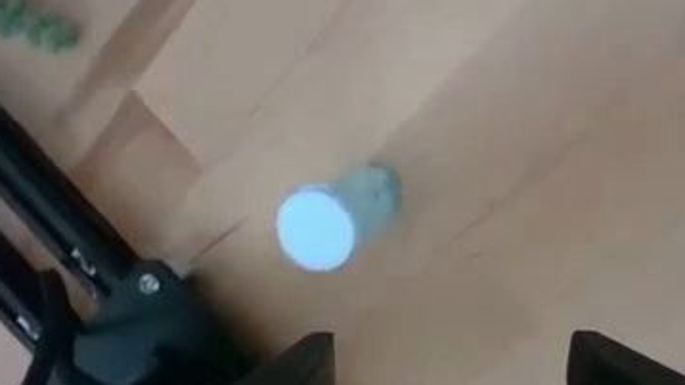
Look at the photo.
> will need to grip the white cap, how wide is it
Answer in cm.
approx. 2.6 cm
> Distance of the white cap from the lens (cm)?
approx. 19.2 cm
